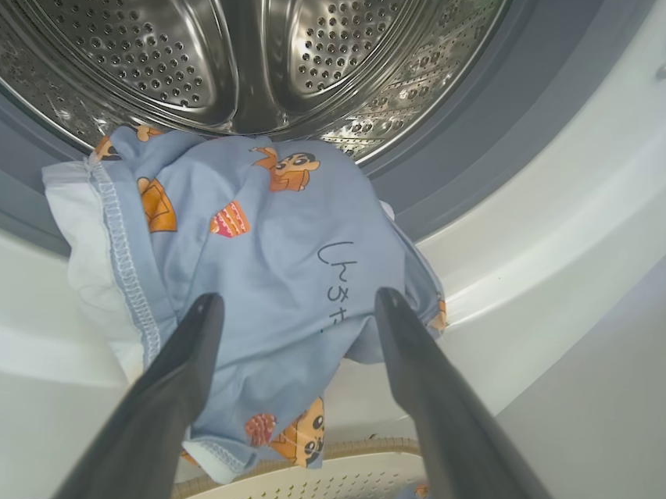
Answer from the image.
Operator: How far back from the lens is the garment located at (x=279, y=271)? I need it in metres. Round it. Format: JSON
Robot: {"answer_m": 0.16}
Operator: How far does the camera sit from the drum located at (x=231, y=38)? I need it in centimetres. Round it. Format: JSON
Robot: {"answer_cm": 41}
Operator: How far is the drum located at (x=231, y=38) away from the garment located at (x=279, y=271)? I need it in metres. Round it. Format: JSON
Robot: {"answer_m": 0.36}
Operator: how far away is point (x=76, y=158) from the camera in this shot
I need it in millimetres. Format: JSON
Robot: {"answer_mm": 202}
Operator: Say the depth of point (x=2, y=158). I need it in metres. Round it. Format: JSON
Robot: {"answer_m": 0.16}
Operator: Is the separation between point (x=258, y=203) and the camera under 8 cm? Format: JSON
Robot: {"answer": false}
